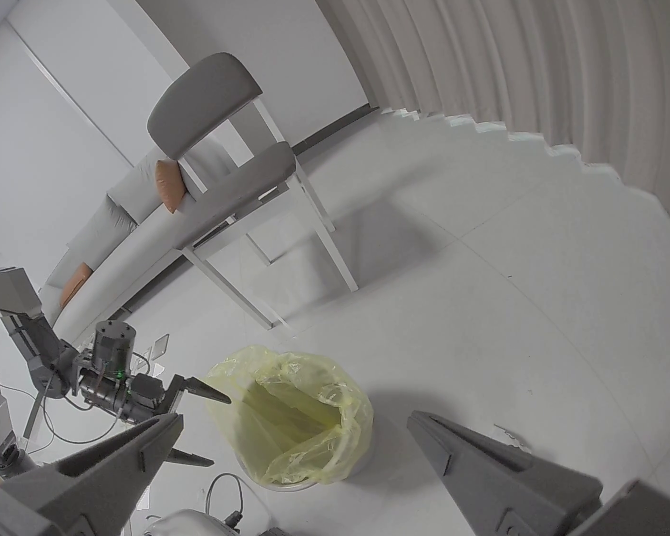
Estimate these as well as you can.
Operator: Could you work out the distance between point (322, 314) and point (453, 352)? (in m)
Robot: 0.407 metres
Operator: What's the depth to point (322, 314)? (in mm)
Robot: 783 millimetres
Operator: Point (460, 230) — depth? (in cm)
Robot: 77.6 centimetres
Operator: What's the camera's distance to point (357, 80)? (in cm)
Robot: 191.4 centimetres
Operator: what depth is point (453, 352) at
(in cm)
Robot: 53.6 centimetres
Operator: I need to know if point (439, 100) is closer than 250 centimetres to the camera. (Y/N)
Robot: Y
